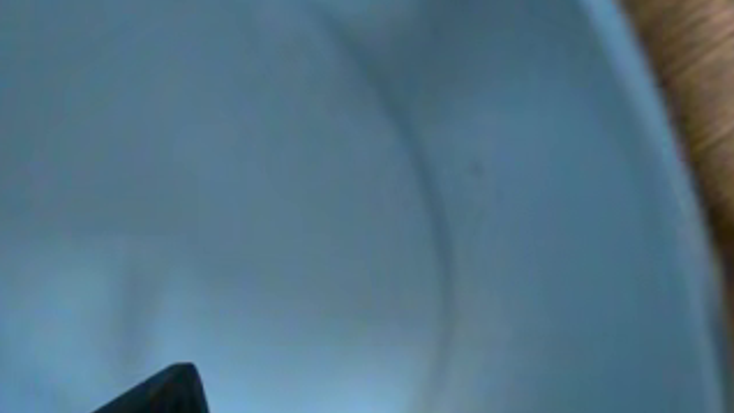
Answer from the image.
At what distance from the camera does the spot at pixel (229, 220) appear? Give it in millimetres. It's about 137 millimetres away.
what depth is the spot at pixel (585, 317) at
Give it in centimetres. Around 11.1 centimetres.
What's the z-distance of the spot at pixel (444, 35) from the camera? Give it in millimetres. Close to 108 millimetres.
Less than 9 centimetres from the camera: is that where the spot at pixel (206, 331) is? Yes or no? no
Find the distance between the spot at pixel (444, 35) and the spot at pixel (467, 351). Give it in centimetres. My estimate is 5.1 centimetres.
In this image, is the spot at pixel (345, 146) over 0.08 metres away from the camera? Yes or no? yes
